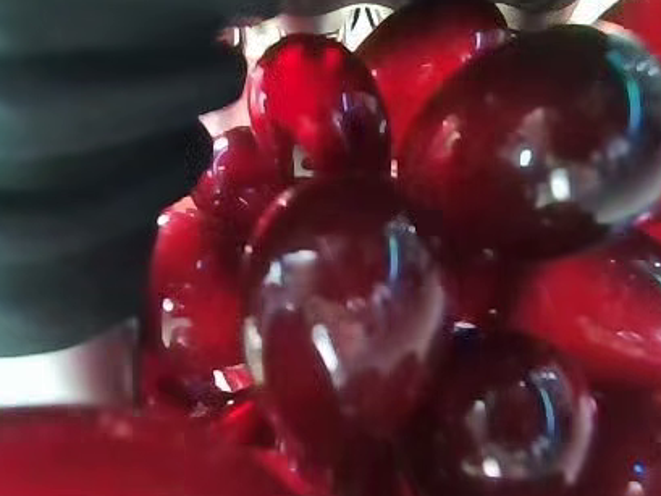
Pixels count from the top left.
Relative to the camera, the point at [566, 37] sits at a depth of 65 mm.
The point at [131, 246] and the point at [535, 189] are 52 mm apart.
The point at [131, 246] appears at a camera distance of 68 mm.
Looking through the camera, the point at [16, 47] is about 49 mm away.
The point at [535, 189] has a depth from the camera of 63 mm.
